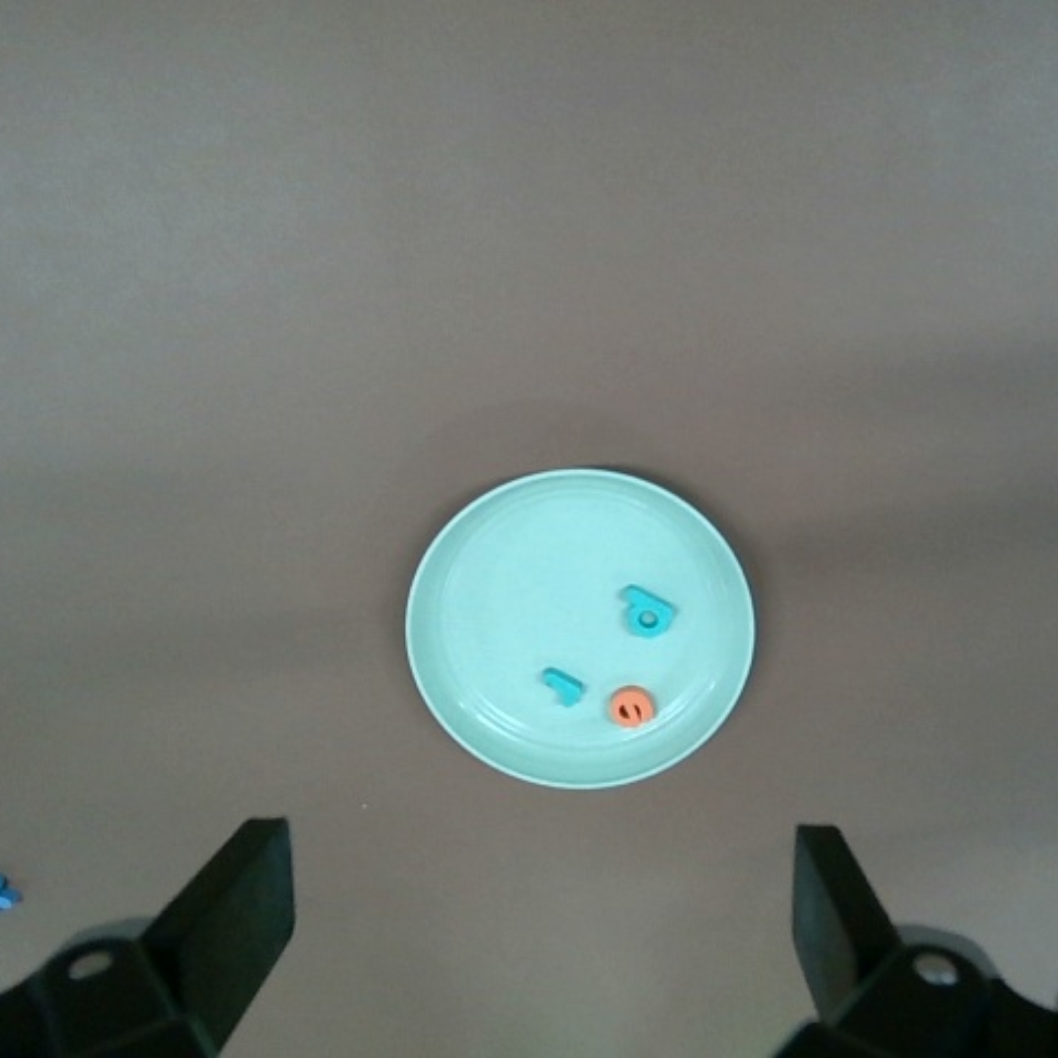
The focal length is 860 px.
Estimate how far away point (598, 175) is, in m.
0.43
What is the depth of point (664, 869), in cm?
56.4
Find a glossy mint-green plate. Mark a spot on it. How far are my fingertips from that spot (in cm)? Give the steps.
Where the fingertips would meet: at (550, 843), depth ~ 16.4 cm
Glossy mint-green plate: at (525, 574), depth ~ 49.6 cm
Ahead = object depth - fingertip depth = 49.6 - 16.4 = 33.2 cm
Right of the fingertips ~ -3.6 cm
Down from the fingertips ~ -3.6 cm
Distance = sqrt(ahead**2 + right**2 + down**2) = sqrt(33.2**2 + (-3.6)**2 + (-3.6)**2) = 33.6 cm
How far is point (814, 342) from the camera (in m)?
0.46
